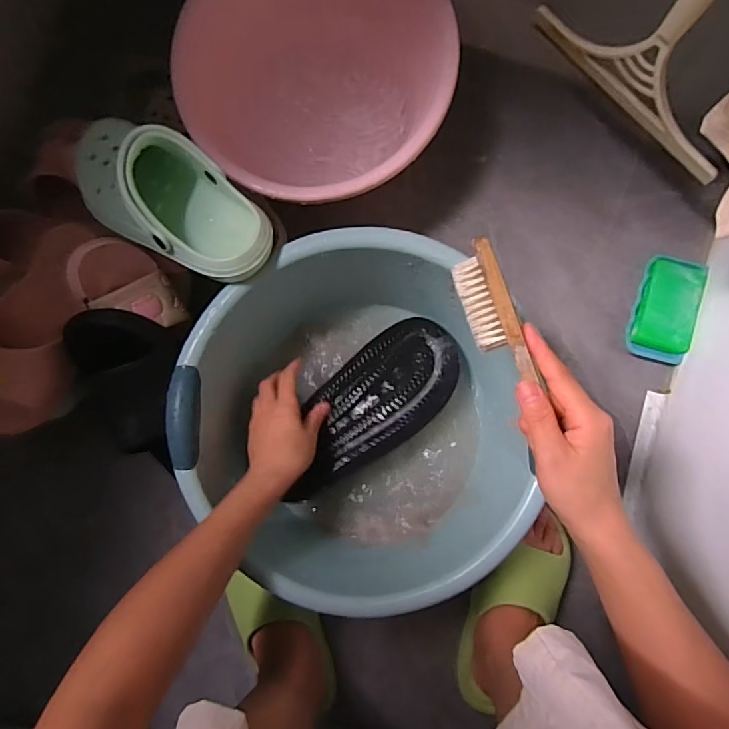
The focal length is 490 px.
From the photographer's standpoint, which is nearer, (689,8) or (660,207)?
(689,8)

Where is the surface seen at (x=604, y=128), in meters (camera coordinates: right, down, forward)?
(0.306, -0.298, 0.659)

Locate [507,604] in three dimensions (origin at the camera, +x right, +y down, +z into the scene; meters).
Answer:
(0.160, 0.272, 0.529)

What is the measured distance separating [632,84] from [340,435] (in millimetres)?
463

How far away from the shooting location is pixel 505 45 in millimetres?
653

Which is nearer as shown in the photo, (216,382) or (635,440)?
(216,382)

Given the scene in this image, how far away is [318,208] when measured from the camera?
0.66 metres

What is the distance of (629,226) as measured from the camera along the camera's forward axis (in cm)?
64.9

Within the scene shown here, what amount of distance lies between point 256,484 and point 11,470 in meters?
0.44

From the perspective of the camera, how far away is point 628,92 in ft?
1.71

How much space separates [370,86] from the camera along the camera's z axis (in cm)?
65.8

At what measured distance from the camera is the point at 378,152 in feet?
2.11

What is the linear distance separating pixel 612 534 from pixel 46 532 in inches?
28.71

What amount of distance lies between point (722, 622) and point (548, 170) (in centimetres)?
53.2

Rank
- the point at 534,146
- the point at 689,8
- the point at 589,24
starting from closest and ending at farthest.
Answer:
1. the point at 689,8
2. the point at 589,24
3. the point at 534,146

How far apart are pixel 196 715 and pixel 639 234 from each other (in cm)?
69.5

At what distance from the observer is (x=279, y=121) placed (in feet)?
2.09

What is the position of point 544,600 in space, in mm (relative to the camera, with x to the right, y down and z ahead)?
(204, 270, 537)

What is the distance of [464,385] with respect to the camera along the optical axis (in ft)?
2.02

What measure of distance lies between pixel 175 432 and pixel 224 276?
0.16m

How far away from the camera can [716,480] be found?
46.4 centimetres

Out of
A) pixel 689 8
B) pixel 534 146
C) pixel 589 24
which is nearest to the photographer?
pixel 689 8

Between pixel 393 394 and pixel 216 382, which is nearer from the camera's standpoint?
pixel 216 382
